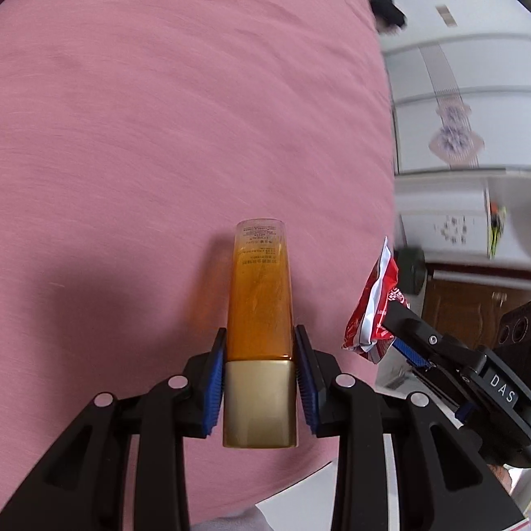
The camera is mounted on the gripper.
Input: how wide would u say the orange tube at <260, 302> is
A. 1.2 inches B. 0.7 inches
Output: A. 1.2 inches
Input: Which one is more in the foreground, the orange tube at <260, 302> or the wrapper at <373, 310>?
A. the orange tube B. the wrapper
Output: A. the orange tube
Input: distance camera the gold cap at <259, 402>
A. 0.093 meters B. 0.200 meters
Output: A. 0.093 meters
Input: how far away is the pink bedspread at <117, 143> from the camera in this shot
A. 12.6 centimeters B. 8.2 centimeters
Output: A. 12.6 centimeters
